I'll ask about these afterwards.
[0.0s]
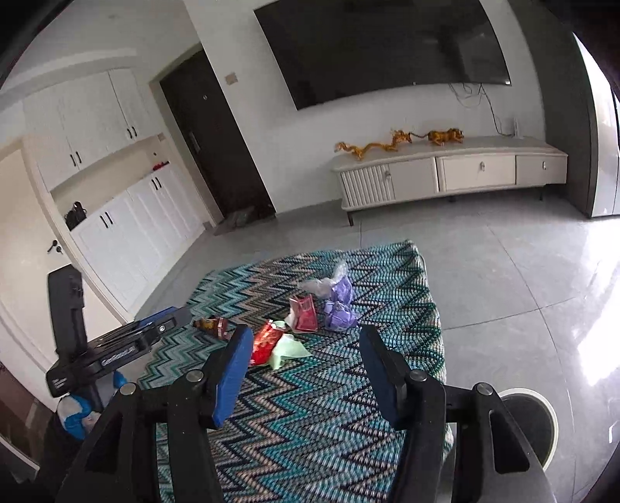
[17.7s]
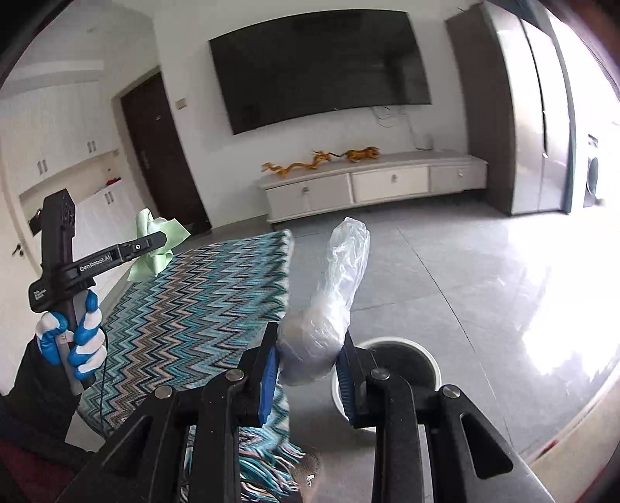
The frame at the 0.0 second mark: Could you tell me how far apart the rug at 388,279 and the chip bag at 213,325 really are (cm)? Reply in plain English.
approx 33.4 centimetres
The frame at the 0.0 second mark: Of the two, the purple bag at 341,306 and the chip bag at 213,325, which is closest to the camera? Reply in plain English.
The purple bag, it seems.
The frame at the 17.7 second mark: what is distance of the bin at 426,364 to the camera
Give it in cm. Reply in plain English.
The camera is 49.4 centimetres from the bin at 426,364.
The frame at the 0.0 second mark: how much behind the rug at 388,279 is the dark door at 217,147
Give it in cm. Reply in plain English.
That's about 178.6 centimetres.
